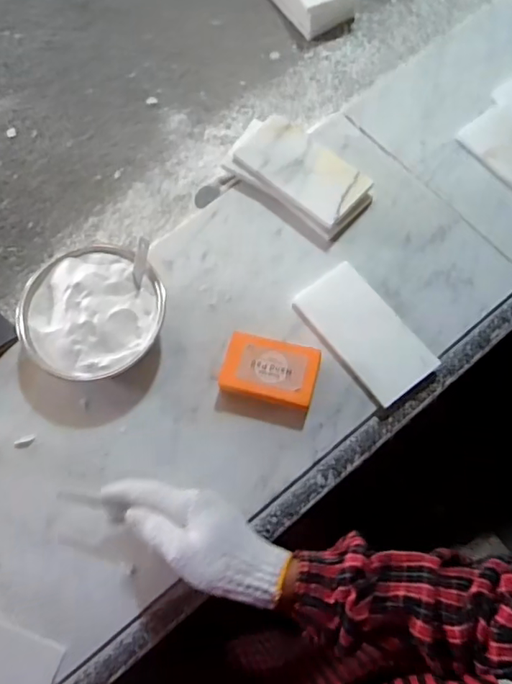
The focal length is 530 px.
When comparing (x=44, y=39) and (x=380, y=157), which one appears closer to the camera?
(x=380, y=157)

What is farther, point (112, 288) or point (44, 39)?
point (44, 39)

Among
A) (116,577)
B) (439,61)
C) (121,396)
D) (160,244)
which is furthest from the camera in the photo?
(439,61)

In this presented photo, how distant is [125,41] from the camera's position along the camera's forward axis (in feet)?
2.428

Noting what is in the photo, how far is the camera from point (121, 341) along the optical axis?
54.0cm

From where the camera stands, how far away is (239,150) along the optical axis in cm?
61.5

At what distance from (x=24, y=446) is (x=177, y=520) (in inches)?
8.33

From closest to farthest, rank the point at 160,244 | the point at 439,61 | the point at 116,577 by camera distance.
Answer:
the point at 116,577, the point at 160,244, the point at 439,61

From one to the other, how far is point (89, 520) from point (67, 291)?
0.750ft

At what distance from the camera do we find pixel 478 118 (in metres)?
0.642

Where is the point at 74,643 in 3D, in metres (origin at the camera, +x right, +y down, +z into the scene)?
(-0.166, 0.275, 0.484)

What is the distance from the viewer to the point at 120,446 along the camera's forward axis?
0.539m

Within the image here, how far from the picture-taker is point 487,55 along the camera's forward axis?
26.84 inches

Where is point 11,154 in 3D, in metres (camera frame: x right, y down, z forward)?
(-0.313, -0.240, 0.679)

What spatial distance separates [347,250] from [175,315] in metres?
0.205

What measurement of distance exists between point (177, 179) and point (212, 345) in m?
0.226

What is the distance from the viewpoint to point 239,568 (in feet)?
1.321

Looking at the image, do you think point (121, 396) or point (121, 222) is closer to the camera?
point (121, 396)

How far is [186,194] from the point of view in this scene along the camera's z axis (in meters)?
0.639

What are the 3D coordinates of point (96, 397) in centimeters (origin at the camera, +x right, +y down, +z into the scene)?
(-16.8, 5.9, 55.7)

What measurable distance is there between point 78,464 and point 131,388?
3.59 inches

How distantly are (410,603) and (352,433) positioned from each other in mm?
175

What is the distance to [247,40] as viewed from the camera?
0.722 metres
